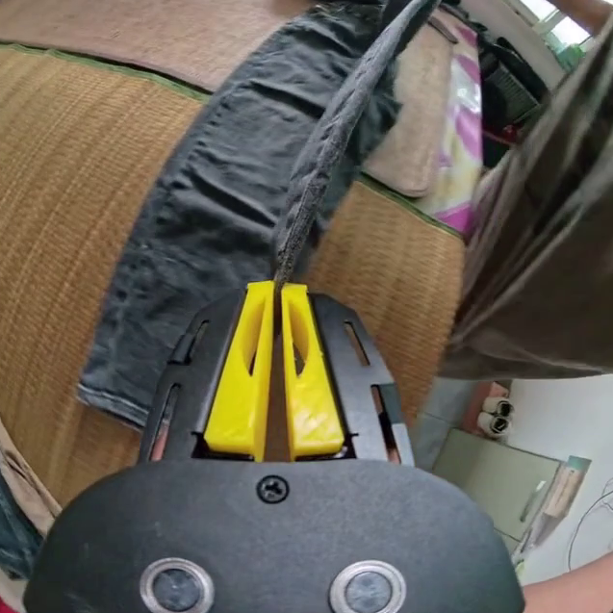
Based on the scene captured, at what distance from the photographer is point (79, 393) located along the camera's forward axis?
26.5 cm

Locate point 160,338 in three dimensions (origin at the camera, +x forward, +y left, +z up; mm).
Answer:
(310, 181, -43)

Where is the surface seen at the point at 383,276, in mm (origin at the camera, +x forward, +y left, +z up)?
(410, -119, 44)

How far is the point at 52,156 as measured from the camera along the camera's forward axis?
10.47 inches

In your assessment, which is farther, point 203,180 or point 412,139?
point 412,139

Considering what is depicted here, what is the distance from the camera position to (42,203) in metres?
0.261

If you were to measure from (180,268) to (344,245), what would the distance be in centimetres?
23.5

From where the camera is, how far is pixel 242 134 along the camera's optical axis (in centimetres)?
36.2

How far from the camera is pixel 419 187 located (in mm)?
475

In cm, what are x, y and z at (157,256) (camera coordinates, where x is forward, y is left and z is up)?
(31.2, 19.1, 6.2)

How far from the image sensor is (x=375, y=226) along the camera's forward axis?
1.376 feet

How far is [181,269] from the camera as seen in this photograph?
1.054ft

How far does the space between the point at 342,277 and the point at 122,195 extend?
33.7cm

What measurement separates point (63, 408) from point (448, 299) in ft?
2.031

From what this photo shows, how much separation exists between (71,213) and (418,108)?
735 mm

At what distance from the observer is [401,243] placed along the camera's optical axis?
43.0 cm

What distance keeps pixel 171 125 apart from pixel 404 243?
42.4 cm

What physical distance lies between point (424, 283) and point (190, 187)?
1.285ft

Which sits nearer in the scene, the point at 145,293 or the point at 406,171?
the point at 145,293

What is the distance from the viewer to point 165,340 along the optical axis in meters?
0.311
